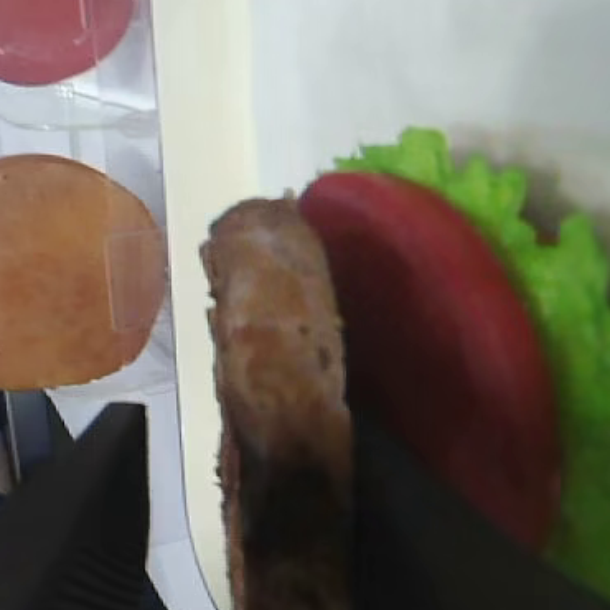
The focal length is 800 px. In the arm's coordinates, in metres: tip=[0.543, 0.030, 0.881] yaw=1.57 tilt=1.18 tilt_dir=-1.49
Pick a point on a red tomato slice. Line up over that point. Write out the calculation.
Red tomato slice: pixel (447, 366)
Spot straight below the gripper: (407, 404)
Offset right in the image ≈ 0.008 m
Offset up in the image ≈ 0.012 m
Image right, in the arm's axes = (cos(yaw), sin(yaw)) = (cos(1.57), sin(1.57)) = (0.001, 1.000)
Image up, in the arm's axes = (-sin(yaw), cos(yaw)) = (-1.000, 0.001)
Move = offset right × image right + offset up × image up = 0.008 × (0.001, 1.000) + 0.012 × (-1.000, 0.001) = (-0.012, 0.008) m
New position = tip + move = (0.543, 0.030) + (-0.012, 0.008) = (0.531, 0.038) m
Distance to move = √((-0.012)² + 0.008²) = 0.014 m
Lined up before moving (within 0.02 m)? 0.014 < 0.02, so yes
